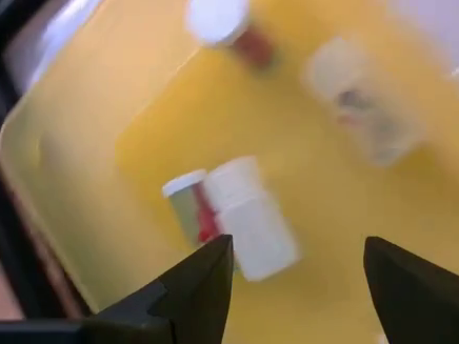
**Question:** Side offset from my fingertips to the small bottle located at x=220, y=24? Tell me briefly.
**Answer:** About 33 millimeters to the left, I think.

**Question:** The small bottle located at x=220, y=24: does the gripper go up or down in its camera picture to point straight at it? Answer in a sentence.
**Answer:** It has to go up to point at the small bottle located at x=220, y=24.

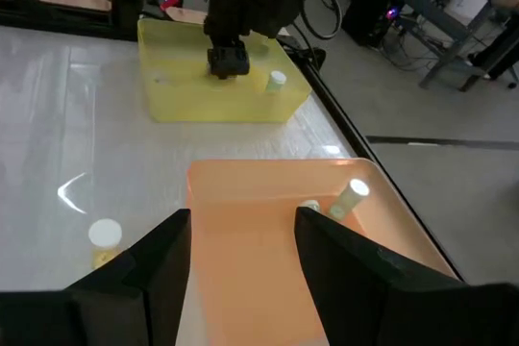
**Question:** Side offset from my fingertips to the yellow bin located at x=190, y=96? Tell me briefly.
**Answer:** About 53 millimeters to the left, I think.

